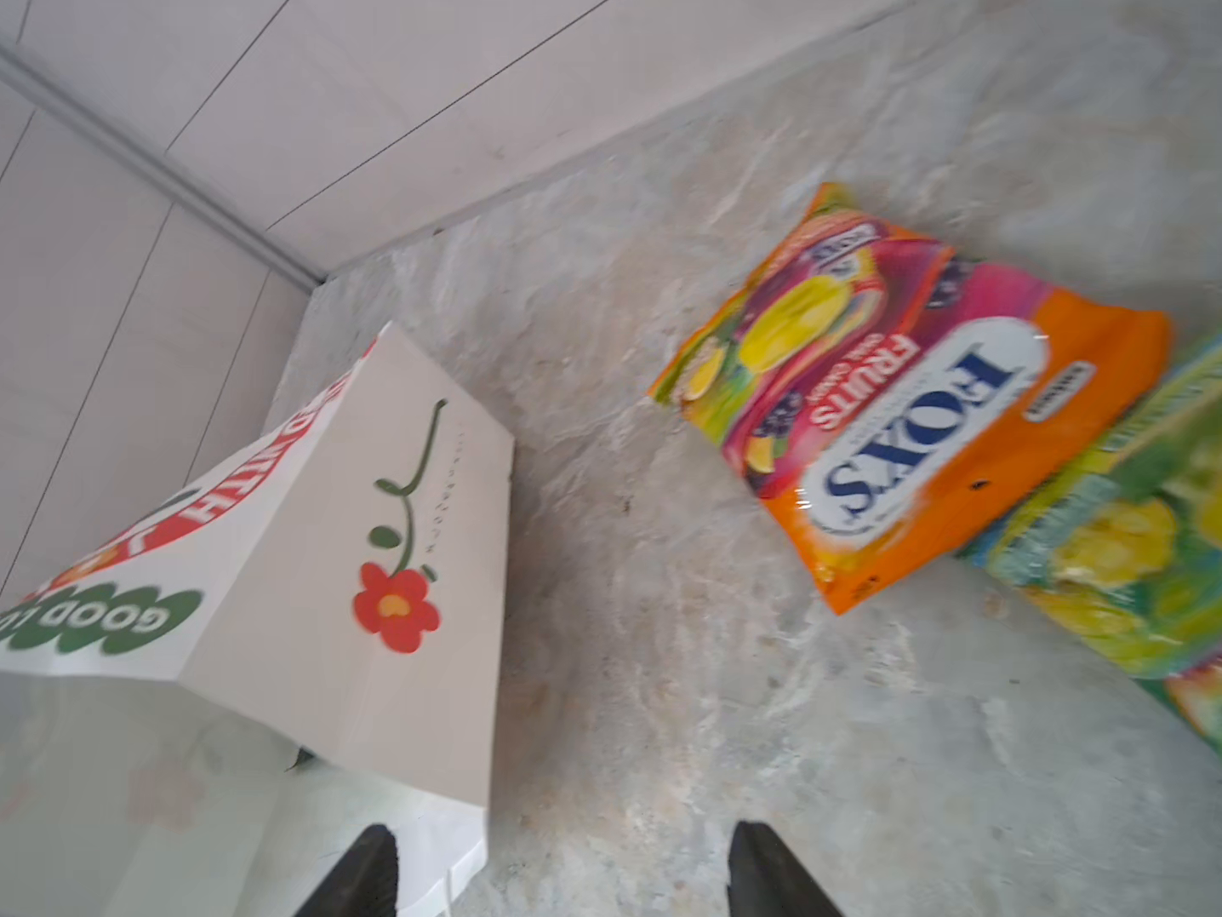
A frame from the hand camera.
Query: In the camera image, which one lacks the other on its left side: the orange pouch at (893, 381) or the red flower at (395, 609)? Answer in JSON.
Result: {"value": "the red flower"}
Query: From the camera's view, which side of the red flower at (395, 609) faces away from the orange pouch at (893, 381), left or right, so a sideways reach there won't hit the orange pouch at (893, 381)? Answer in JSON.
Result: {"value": "left"}
